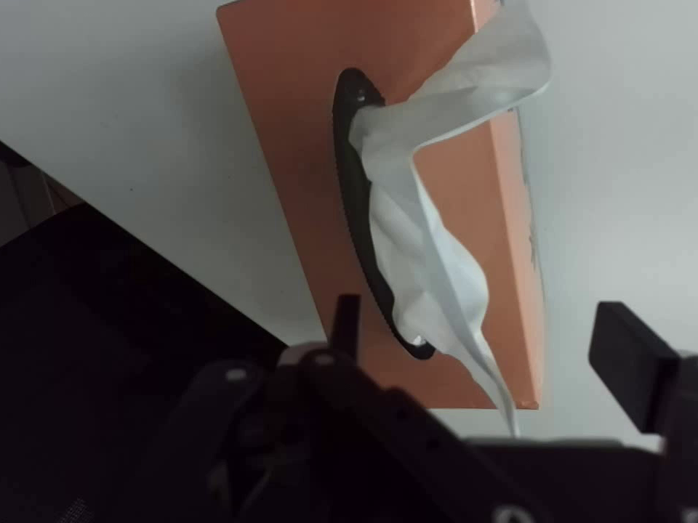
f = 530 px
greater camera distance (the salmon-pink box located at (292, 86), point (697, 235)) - point (697, 235)
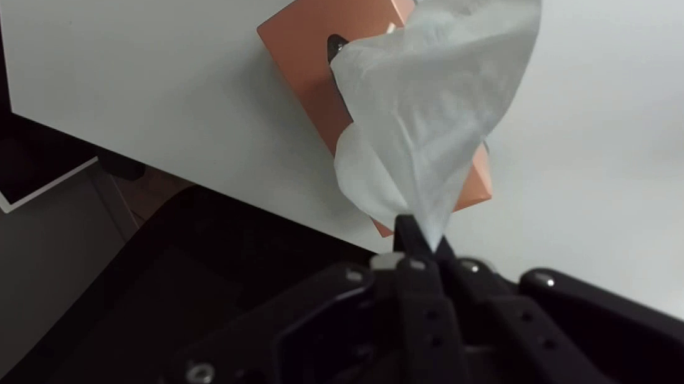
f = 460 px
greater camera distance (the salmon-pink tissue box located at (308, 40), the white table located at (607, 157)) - the white table
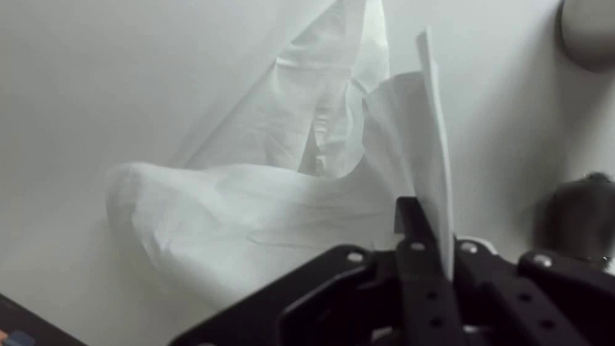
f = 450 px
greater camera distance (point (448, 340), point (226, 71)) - point (226, 71)
